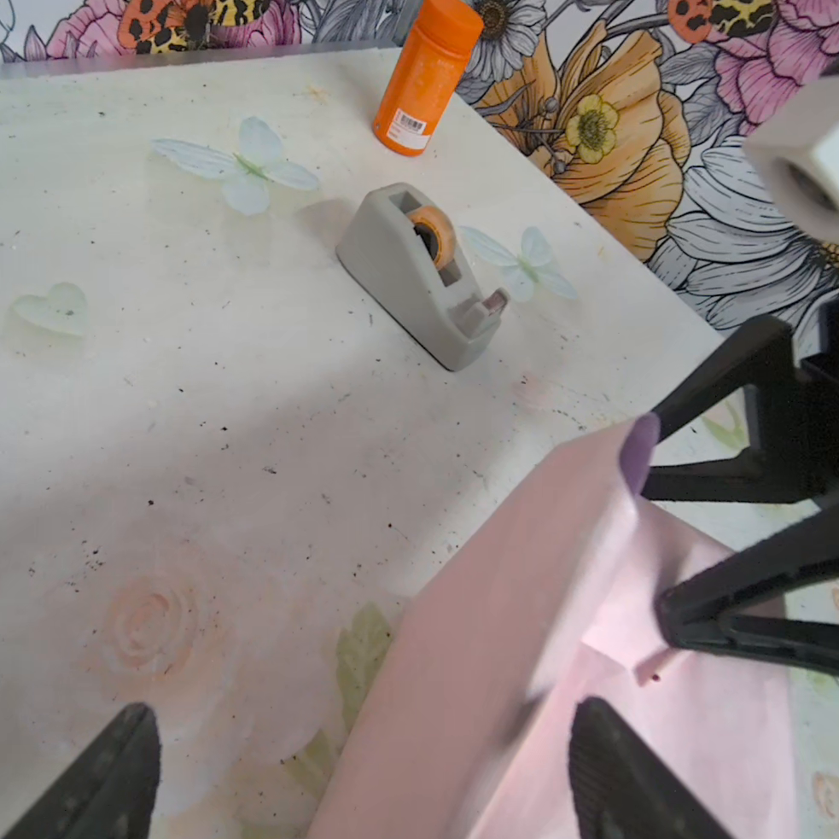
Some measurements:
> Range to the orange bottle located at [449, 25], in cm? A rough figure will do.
approx. 45 cm
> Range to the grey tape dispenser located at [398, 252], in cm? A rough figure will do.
approx. 37 cm
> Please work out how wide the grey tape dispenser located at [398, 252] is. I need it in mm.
approx. 62 mm
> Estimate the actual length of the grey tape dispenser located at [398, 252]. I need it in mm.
approx. 115 mm
